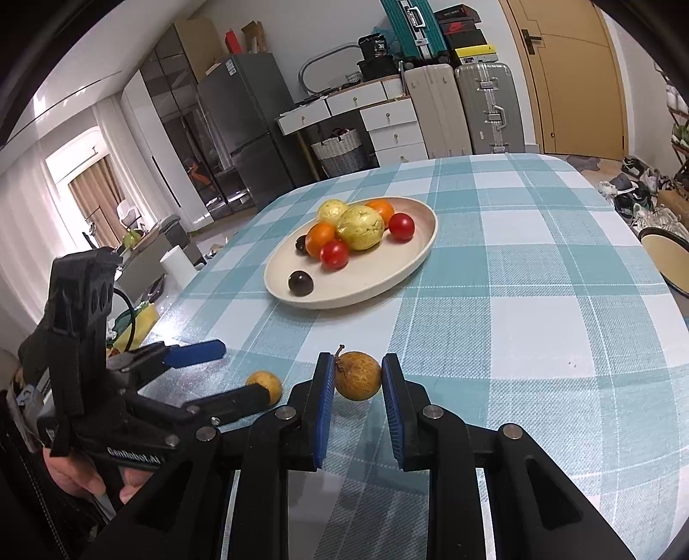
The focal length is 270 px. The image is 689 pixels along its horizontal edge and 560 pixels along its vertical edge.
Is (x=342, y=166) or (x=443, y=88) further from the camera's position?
(x=342, y=166)

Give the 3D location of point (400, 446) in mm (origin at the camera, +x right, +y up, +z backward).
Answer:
(13, -45, -71)

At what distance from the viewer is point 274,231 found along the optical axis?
1.488 feet

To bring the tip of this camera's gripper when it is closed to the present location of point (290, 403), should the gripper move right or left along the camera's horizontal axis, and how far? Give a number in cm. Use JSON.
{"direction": "left", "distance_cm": 2.5}

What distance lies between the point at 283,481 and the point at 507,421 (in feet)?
0.41

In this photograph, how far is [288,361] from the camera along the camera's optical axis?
0.21 m

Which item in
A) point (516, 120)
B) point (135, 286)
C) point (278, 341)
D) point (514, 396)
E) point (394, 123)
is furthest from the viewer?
point (394, 123)

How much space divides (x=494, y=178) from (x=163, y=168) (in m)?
3.18

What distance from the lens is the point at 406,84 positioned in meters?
1.16

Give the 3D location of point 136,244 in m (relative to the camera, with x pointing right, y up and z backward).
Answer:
(-1.123, 0.271, -0.977)

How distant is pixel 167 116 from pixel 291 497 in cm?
305.0

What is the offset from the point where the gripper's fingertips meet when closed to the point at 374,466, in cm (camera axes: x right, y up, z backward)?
(0.9, -6.0, 0.0)

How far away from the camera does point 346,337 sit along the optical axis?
0.691ft

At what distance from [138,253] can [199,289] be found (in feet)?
3.09

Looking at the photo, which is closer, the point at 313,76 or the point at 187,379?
the point at 187,379

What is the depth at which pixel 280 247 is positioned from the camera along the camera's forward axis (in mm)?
322

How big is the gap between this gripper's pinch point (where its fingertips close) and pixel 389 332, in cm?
7.6

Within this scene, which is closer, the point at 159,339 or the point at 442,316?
the point at 442,316

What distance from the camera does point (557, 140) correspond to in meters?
1.31

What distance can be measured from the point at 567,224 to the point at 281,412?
1.029 feet

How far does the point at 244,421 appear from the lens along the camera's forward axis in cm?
17.7

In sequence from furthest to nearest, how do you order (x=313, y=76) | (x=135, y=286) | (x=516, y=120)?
(x=313, y=76)
(x=516, y=120)
(x=135, y=286)

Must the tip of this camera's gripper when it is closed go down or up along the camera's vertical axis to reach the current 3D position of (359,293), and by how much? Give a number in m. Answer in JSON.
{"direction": "up", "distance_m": 0.040}

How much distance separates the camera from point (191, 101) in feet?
4.96

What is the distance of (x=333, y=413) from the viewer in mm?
164

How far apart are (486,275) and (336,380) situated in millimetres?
158

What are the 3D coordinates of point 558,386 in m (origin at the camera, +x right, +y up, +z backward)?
(0.123, -0.054, -0.120)
